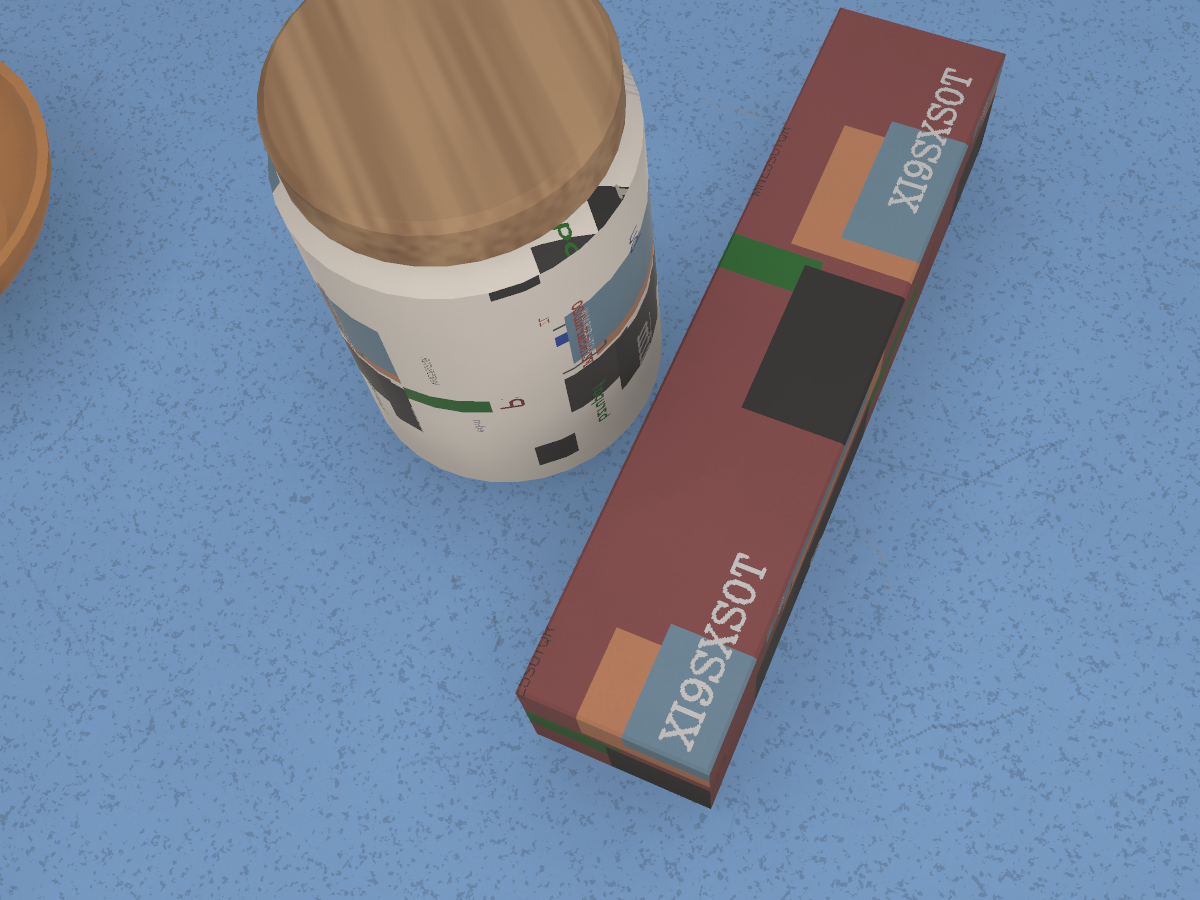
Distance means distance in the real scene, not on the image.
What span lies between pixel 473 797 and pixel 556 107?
16.6 cm

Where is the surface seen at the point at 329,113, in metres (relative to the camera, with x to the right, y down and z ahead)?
(-0.054, -0.067, 0.278)

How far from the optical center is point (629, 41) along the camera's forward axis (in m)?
0.43

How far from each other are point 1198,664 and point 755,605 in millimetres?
114

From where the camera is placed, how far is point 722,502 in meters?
0.32

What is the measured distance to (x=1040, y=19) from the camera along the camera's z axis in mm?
421

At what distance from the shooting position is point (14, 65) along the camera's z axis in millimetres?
447

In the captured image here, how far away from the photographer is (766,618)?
30.9 centimetres

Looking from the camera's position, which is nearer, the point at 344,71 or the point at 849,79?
the point at 344,71

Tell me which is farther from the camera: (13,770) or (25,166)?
(25,166)

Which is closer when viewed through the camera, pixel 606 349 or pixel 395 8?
pixel 395 8

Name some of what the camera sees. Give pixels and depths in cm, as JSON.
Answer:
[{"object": "box", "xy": [762, 411], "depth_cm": 33.0}]

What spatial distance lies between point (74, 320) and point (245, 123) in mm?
80

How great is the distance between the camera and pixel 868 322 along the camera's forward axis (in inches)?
13.28

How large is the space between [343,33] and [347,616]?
5.85 inches

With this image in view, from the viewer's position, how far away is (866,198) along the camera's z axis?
352 mm

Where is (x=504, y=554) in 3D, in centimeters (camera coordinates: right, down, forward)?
(-2.5, 2.7, 36.4)

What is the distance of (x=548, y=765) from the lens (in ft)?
1.12
